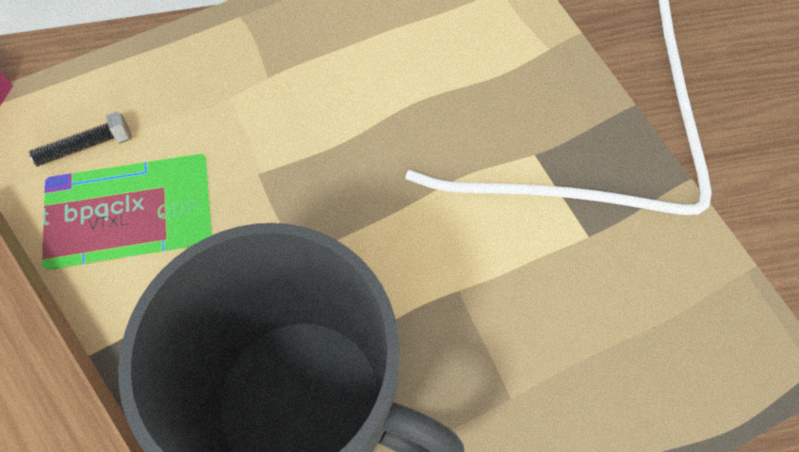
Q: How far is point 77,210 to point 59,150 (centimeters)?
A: 3 centimeters
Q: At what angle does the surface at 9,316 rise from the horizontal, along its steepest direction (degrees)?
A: 0 degrees
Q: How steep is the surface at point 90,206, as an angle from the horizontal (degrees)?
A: 0 degrees
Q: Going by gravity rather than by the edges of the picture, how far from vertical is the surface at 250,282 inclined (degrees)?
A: 3 degrees
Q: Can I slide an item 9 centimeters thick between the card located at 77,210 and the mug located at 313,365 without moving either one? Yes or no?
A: no
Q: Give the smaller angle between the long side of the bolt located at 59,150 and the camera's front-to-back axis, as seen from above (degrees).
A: 66 degrees
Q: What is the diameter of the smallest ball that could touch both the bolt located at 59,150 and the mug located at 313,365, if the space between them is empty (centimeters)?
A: 13 centimeters
